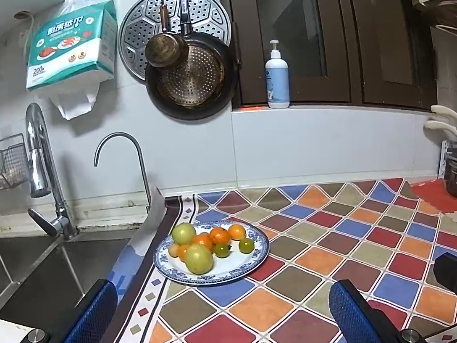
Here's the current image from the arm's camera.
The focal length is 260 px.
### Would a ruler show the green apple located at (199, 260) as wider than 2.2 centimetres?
Yes

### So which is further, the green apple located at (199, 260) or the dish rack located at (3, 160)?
dish rack

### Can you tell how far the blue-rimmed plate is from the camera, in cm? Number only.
44.1

